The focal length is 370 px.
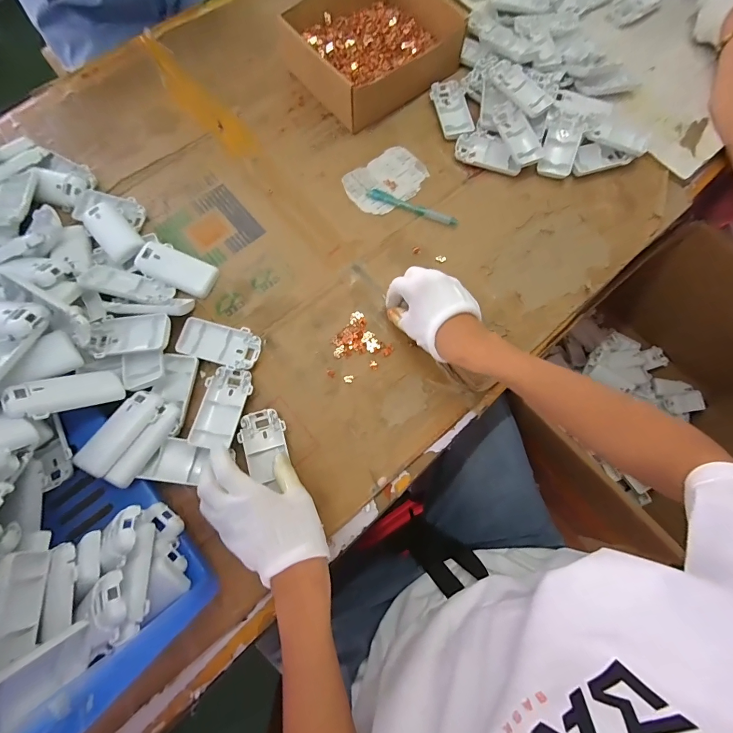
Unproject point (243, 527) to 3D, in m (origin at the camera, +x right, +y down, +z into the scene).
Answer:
(-0.113, 0.148, 0.340)

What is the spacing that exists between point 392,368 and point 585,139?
0.44 metres

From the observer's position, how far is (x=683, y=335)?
2.595ft

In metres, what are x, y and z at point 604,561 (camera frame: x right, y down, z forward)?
(0.199, 0.163, 0.309)

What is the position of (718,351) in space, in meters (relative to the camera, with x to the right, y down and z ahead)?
(0.717, -0.031, 0.753)

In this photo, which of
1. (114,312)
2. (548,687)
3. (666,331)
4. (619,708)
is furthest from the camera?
(666,331)

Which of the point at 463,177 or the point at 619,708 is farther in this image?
the point at 463,177

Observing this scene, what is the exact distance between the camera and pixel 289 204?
1.642ft

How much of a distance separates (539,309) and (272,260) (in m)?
0.35

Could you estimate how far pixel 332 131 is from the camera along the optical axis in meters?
0.54

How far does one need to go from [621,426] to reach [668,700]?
0.21 meters

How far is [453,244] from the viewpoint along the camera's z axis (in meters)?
0.49

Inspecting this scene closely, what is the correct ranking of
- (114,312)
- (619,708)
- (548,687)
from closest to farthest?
(619,708)
(548,687)
(114,312)

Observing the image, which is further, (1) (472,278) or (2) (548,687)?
(1) (472,278)

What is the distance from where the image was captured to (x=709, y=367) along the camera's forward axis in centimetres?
78.6

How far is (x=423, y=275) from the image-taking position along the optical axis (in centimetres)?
39.3

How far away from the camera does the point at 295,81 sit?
0.56 metres

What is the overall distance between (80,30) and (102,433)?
2.595 ft

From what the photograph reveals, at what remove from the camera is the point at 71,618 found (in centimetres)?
29.6

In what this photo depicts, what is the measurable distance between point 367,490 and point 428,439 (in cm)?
9.1

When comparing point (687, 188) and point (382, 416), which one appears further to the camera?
point (687, 188)

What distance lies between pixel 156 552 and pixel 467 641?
0.30 m

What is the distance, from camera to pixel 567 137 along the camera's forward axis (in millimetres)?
517
